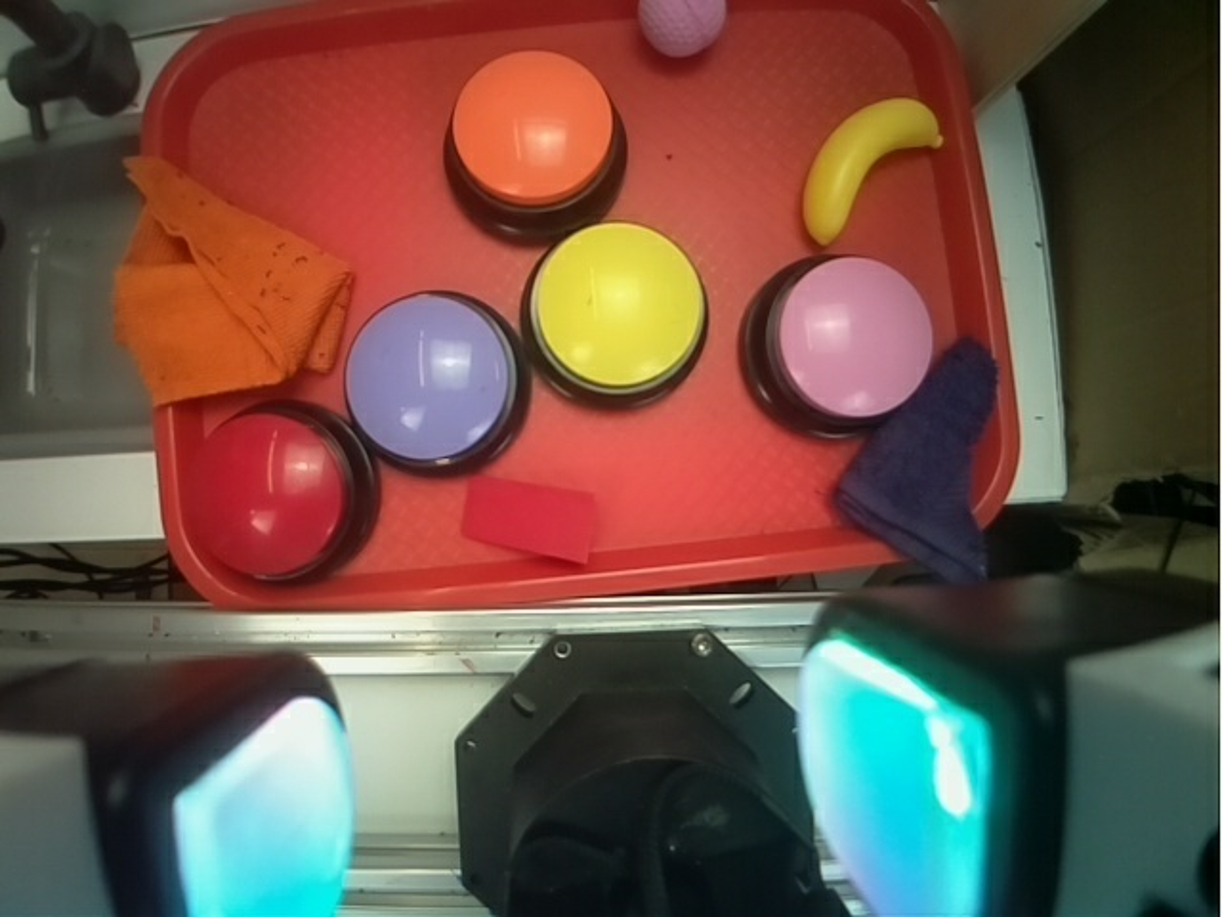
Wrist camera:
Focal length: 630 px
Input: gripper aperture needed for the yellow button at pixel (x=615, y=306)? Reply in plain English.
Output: From the image, the width of the yellow button at pixel (x=615, y=306) is estimated at 7.9 centimeters.
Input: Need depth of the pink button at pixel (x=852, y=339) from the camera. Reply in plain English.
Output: The z-distance from the camera to the pink button at pixel (x=852, y=339) is 26.9 centimeters.
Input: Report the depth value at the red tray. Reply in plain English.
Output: From where the picture was taken, the red tray is about 30.1 centimeters away.
